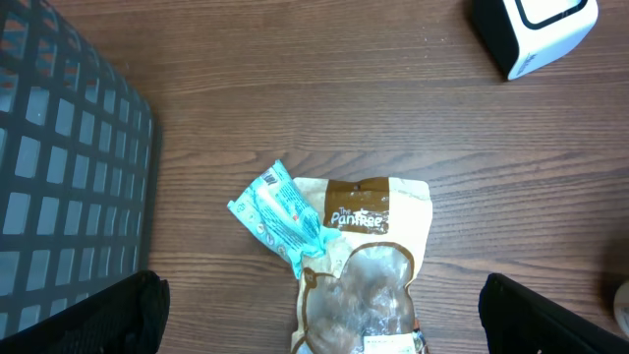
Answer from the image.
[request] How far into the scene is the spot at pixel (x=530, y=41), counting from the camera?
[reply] 32.2 cm
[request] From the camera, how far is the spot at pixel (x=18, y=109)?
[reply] 19.4 cm
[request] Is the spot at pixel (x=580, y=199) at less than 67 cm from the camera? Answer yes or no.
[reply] yes
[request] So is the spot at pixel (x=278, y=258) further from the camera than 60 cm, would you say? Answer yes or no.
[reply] no
